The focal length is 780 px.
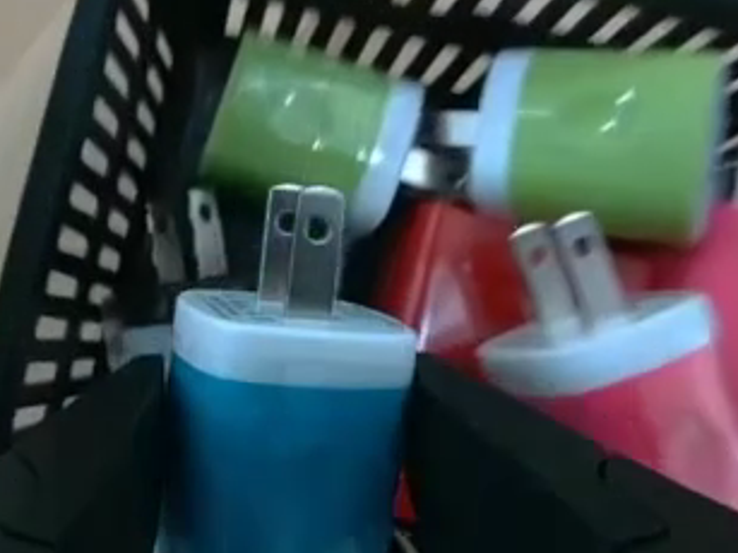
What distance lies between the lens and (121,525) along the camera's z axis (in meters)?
0.074

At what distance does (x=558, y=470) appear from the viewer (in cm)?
7.6

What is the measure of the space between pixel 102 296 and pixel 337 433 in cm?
6.1

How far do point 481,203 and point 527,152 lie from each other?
0.037ft

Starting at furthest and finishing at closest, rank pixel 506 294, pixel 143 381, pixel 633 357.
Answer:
pixel 506 294 > pixel 633 357 > pixel 143 381

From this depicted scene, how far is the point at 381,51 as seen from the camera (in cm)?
15.0

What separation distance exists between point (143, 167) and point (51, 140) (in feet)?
0.122

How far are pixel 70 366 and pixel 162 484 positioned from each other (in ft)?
0.142

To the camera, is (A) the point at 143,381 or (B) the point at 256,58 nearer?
(A) the point at 143,381

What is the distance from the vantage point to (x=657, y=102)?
0.425 feet

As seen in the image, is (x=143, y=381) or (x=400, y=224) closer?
(x=143, y=381)

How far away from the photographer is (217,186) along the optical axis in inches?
5.43

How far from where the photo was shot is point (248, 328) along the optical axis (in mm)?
92

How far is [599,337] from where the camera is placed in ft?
0.391

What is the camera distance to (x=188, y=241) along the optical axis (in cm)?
14.1

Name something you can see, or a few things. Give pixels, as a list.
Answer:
- black mesh tray [85, 215]

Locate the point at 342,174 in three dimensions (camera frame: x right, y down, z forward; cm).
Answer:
(-0.5, -1.8, 13.7)

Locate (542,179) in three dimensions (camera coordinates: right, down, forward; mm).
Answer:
(27, -16, 134)
